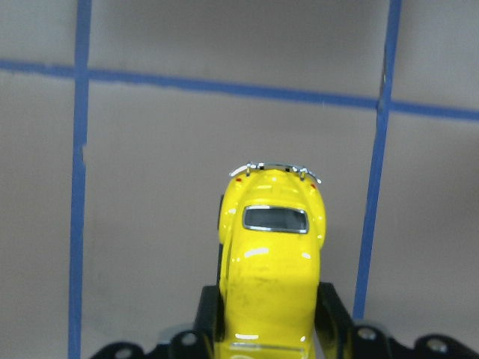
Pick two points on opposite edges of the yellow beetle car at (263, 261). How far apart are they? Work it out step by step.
Physical span: about 4.2 cm
Edges: (221, 260), (319, 263)
Apparent span = sqrt((319 - 221)^2 + (263 - 260)^2) = 98 px
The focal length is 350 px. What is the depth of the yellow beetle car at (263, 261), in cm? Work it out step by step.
Depth = focal length * physical span / apparent span = 350 * 4.2 / 98 = 15.0 cm
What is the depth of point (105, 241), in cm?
27.9
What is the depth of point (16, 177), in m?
0.27
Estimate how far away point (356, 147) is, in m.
0.29
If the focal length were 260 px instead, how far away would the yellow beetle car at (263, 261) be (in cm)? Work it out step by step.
Depth = focal length * physical span / apparent span = 260 * 4.2 / 98 = 11.1 cm
